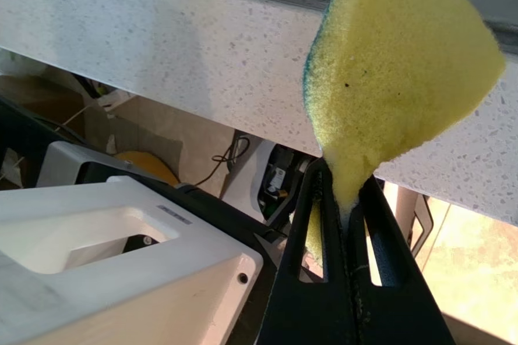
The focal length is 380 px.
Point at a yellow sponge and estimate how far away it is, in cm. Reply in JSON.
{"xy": [403, 70], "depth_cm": 9.6}
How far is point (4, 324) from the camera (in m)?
0.18
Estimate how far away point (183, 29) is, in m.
0.31
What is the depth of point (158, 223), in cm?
38.5
